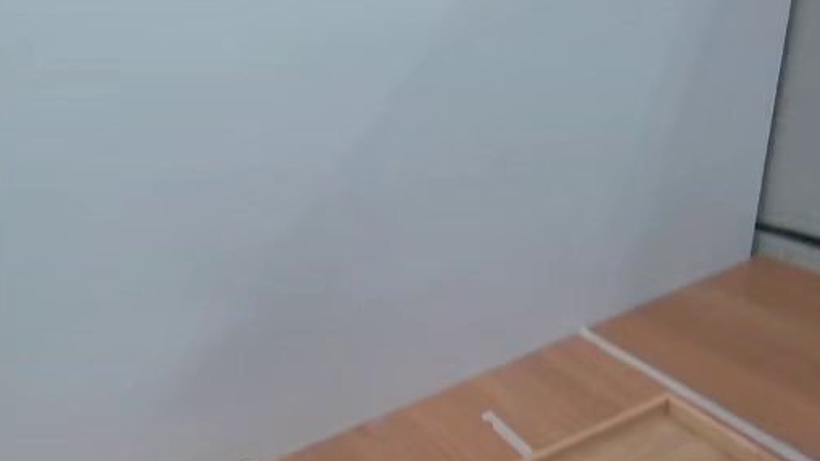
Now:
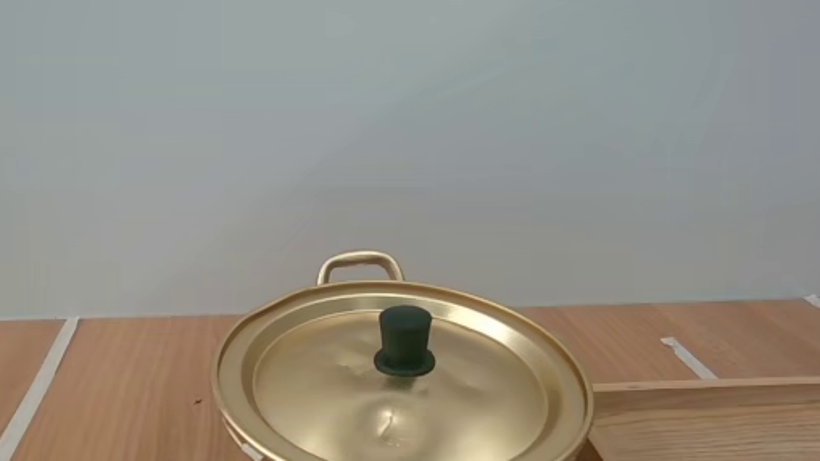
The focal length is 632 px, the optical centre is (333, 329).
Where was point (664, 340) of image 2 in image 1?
[484, 417]
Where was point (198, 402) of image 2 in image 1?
out of view
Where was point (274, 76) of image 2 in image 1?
[122, 338]
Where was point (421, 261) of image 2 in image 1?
[285, 417]
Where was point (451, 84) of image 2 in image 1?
[263, 295]
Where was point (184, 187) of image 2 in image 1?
[76, 438]
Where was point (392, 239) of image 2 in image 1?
[257, 411]
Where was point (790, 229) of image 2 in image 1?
[549, 294]
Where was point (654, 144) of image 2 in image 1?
[430, 278]
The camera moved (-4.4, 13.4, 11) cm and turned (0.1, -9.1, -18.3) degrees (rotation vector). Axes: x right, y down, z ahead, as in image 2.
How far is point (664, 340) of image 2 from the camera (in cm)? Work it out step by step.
Same point in image 1: (484, 417)
Lens distortion: small
Corrected for the turn = (484, 417) rotated by (-0.1, 9.1, 18.3) degrees = (555, 484)
Shift in y = 484 - 340 = 144 px
Pixels from centre = 484 - 329 = 155 px
Depth = (focal length * move down - pixels from centre * move ahead) / shift = (632 * 13.4 - 155 * 11) / 144 = (8468.8 - 1705) / 144 = 6763.8 / 144 = 47.0 cm
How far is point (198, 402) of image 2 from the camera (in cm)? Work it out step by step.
Same point in image 1: out of view, so can't triangulate
Depth ≈ 39.6 cm
